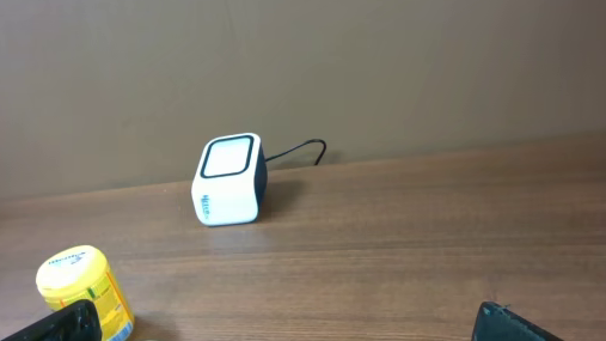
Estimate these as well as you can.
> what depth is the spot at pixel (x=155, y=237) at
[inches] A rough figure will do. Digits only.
21
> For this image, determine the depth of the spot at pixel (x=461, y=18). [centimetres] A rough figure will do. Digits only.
54
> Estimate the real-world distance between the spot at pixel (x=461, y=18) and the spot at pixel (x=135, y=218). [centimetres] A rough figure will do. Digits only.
57
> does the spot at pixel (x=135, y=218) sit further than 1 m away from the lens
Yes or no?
no
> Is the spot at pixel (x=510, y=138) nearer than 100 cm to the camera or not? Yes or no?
yes
